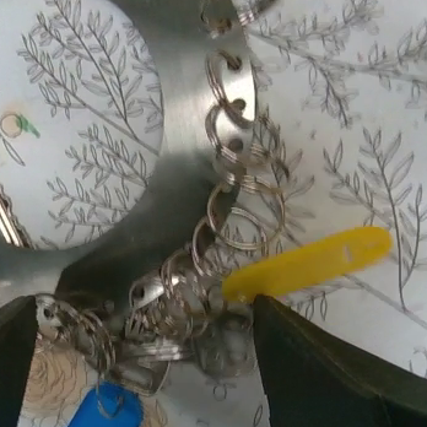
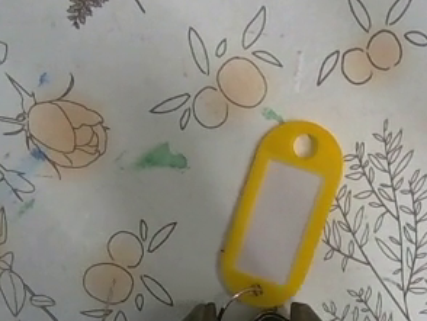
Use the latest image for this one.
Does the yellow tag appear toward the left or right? Right.
